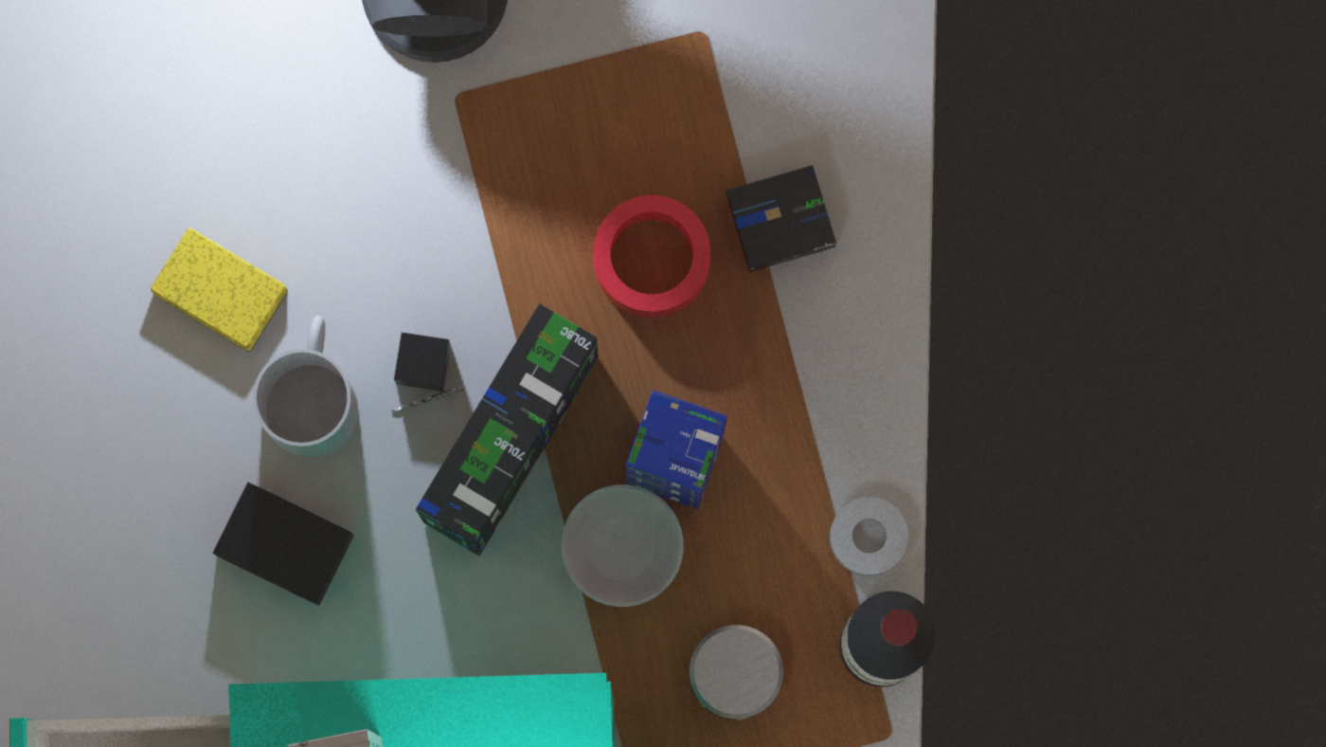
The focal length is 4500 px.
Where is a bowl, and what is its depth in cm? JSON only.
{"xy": [622, 545], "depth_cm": 411.1}
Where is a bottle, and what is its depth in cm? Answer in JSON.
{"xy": [887, 639], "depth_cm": 380.6}
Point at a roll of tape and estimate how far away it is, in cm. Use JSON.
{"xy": [669, 215], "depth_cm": 410.1}
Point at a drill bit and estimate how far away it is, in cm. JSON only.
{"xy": [430, 398], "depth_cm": 412.7}
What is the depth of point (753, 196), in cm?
412.4
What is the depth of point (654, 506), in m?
4.094
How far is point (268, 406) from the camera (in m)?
4.126
